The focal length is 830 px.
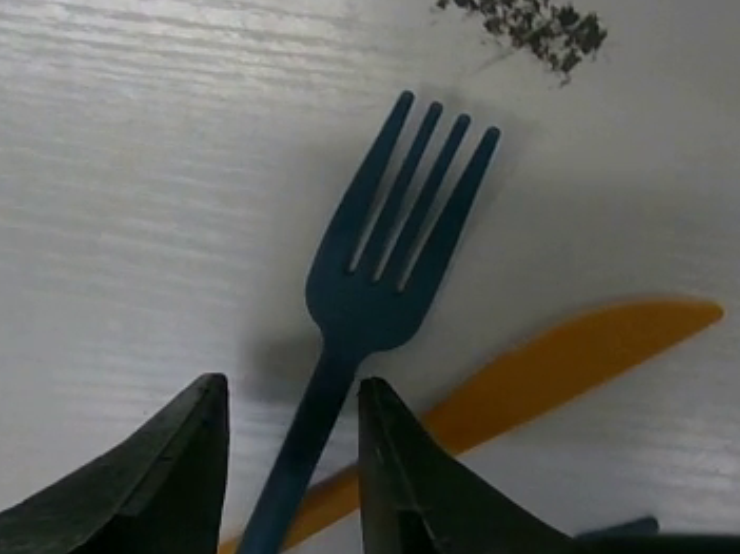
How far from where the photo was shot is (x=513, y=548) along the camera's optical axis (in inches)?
2.95

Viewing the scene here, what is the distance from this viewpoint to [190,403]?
0.13 m

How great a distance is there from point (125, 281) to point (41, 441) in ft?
0.14

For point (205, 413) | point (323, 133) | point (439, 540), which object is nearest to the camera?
point (439, 540)

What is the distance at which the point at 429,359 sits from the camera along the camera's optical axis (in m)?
0.16

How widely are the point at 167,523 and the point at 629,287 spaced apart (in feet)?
0.31

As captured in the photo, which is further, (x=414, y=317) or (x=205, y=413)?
(x=414, y=317)

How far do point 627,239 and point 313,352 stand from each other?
61 millimetres

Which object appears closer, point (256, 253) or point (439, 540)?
point (439, 540)

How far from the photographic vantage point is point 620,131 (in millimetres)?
143

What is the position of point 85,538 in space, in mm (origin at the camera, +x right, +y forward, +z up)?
(-26, 74, -24)

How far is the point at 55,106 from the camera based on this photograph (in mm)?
148

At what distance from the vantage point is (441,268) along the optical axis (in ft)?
0.49

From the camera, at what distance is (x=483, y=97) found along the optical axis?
0.14m

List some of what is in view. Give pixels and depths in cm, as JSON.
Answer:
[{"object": "dark blue fork", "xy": [388, 234], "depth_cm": 15.0}, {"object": "orange knife", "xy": [557, 365], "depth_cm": 15.5}]

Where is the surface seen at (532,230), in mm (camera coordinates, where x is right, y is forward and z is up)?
(29, 149, 8)

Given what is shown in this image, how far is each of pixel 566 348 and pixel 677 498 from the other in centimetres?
3.8

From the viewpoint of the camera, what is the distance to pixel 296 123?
14.6 centimetres
